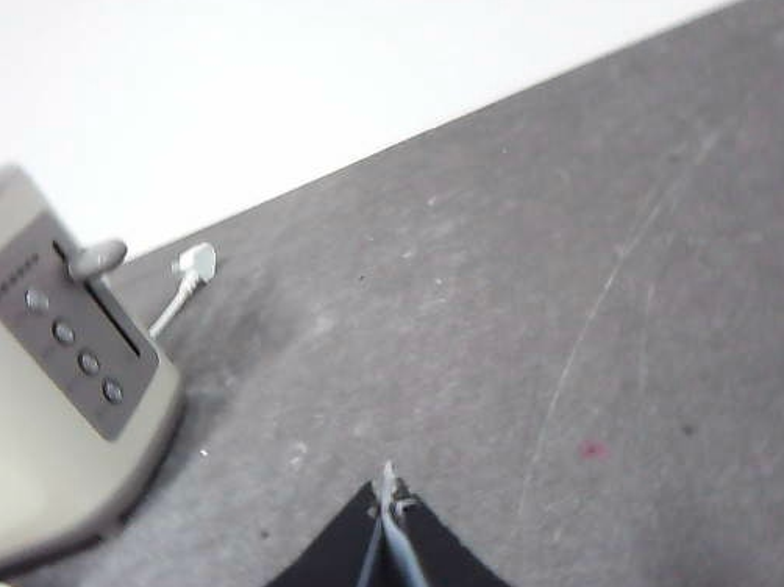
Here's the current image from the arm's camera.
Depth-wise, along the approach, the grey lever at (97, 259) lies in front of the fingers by 28.0 cm.
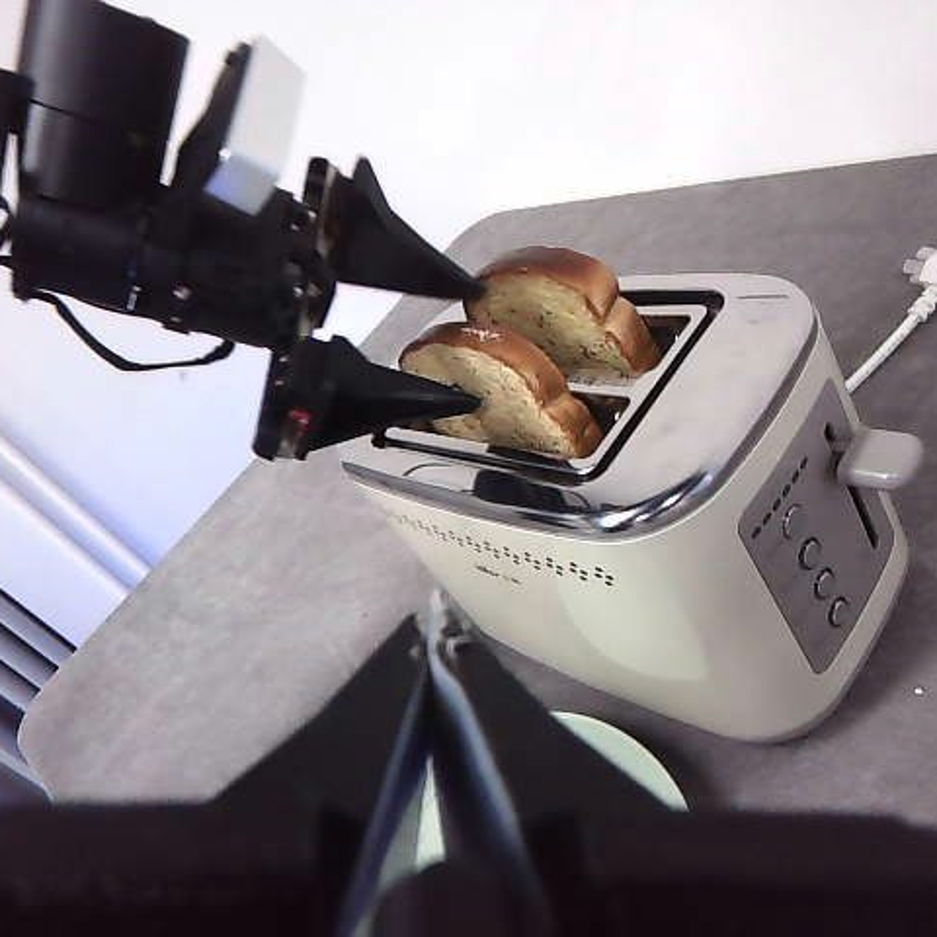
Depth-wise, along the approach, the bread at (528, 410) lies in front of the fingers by 28.6 cm.
